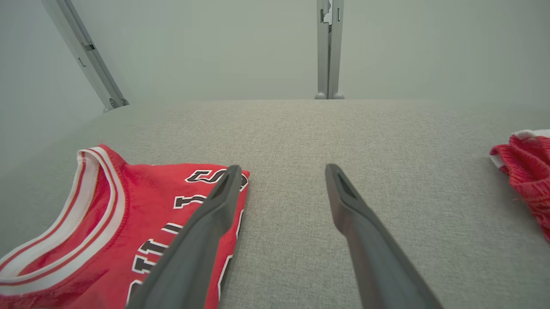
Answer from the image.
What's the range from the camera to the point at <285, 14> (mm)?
664 millimetres

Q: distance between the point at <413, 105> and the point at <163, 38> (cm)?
88.8 centimetres

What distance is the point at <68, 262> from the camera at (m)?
0.186 metres

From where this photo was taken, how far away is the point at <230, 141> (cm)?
35.1 centimetres

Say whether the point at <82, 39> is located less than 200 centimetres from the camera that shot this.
yes

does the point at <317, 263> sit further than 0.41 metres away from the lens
no

